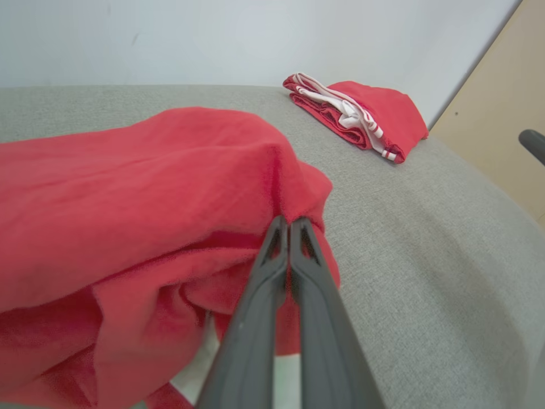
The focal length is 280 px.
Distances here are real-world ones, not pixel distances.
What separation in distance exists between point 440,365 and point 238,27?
544 mm

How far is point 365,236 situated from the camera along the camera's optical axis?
245 mm

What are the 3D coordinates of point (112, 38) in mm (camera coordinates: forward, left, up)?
(387, 227, 235)

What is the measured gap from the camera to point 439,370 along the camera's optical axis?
0.183 meters

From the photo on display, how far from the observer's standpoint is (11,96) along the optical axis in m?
0.234

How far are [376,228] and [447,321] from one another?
3.64 inches

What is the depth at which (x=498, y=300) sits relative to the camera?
25.5 cm

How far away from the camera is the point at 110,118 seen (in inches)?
9.68

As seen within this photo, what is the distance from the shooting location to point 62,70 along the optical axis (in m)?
0.377

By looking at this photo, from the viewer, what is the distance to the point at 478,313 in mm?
234

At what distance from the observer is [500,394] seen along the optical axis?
0.608 ft

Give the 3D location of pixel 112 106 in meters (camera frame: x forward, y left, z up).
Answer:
(0.264, 0.152, 0.093)

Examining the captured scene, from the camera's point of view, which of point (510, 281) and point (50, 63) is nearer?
point (510, 281)

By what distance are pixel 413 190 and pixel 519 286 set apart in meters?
0.148

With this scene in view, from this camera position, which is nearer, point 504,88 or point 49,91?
point 49,91

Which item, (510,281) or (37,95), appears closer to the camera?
(37,95)

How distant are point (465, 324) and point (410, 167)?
0.756 ft
